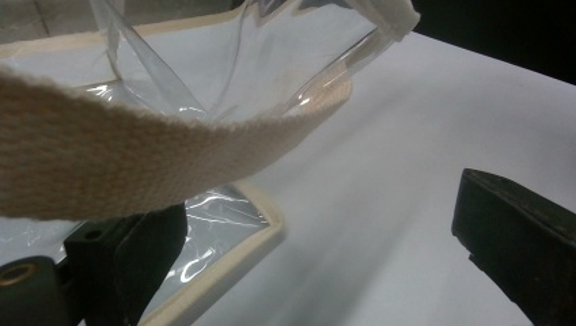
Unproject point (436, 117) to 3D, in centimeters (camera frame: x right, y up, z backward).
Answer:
(16.0, 4.9, -31.7)

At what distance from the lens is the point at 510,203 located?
6.5cm

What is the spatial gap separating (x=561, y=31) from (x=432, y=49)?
25.3cm

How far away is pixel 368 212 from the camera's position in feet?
0.681

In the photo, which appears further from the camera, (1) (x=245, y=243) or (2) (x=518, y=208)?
(1) (x=245, y=243)

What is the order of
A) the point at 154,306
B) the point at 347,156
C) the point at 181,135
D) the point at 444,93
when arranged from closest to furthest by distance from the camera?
the point at 181,135, the point at 154,306, the point at 347,156, the point at 444,93

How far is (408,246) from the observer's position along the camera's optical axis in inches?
7.48

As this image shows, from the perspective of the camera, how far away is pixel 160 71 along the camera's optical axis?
309mm

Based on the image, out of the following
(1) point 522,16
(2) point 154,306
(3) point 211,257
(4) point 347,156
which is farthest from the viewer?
(1) point 522,16

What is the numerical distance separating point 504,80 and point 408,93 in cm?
18.3

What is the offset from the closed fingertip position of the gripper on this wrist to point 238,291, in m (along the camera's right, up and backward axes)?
(-0.036, -0.060, -0.042)

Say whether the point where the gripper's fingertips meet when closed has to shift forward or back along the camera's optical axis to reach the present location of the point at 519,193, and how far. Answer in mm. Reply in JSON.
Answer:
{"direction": "back", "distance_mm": 45}

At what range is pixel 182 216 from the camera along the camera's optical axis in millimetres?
85

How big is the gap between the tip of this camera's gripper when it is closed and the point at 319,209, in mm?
94

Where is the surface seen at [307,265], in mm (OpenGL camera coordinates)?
(11, -60, -171)

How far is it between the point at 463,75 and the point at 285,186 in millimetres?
346

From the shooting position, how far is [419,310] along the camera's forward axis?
0.160 metres

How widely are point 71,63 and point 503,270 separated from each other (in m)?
0.394

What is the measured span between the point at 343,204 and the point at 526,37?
0.578 m

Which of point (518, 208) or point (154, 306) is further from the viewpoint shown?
point (154, 306)

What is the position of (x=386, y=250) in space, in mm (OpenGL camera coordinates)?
(62, -55, -186)

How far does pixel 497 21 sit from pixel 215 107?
0.570 metres

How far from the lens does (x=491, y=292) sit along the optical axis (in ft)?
0.570

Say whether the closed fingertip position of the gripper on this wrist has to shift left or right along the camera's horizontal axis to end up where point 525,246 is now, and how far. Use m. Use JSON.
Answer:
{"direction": "right", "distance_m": 0.042}

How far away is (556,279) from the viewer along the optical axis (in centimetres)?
6.0

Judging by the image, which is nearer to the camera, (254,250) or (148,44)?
(254,250)

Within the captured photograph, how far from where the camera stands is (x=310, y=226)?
19.3cm
